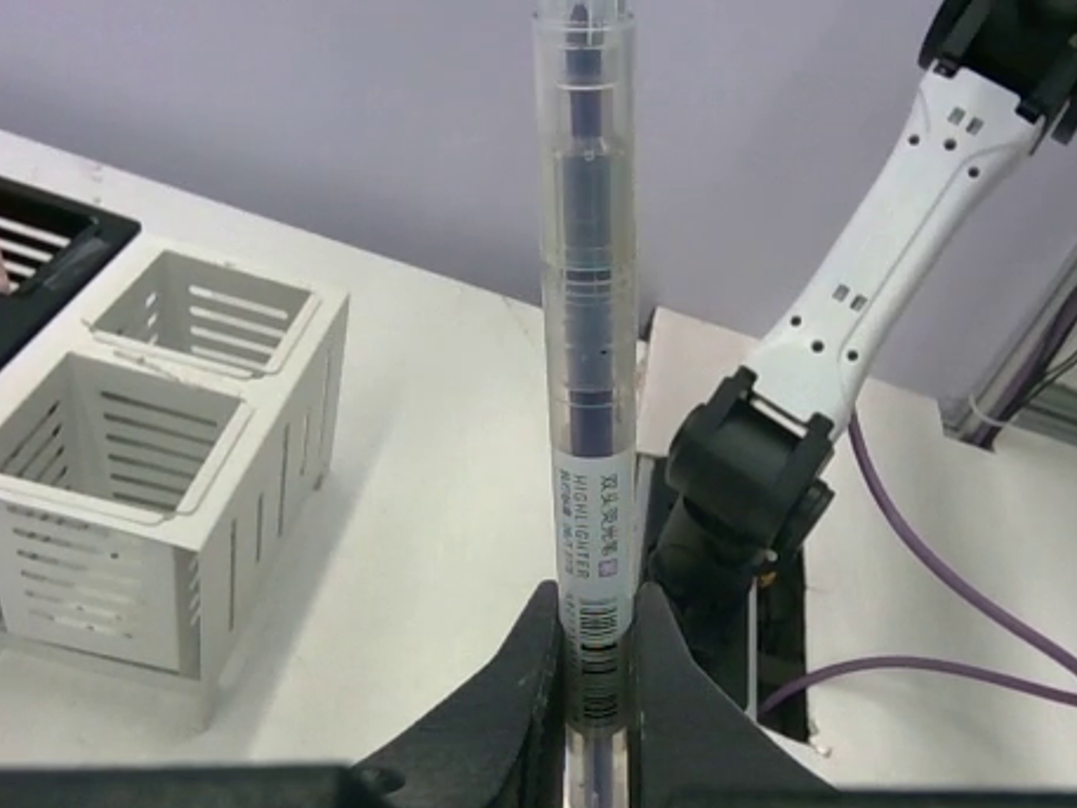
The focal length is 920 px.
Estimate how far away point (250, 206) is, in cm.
76.3
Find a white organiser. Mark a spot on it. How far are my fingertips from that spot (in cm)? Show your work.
Where the fingertips would meet: at (595, 644), depth ≈ 14.8 cm
White organiser: at (104, 507), depth ≈ 33.8 cm
Forward = object depth - fingertip depth = 33.8 - 14.8 = 19.0 cm
Right of the fingertips ≈ -19.3 cm
Down from the fingertips ≈ -1.9 cm
Straight-line distance = sqrt(forward^2 + right^2 + down^2) = sqrt(19.0^2 + (-19.3)^2 + (-1.9)^2) = 27.1 cm
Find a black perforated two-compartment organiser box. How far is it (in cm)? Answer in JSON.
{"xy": [57, 239], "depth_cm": 46.3}
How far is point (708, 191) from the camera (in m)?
0.723
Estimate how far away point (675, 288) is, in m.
0.781
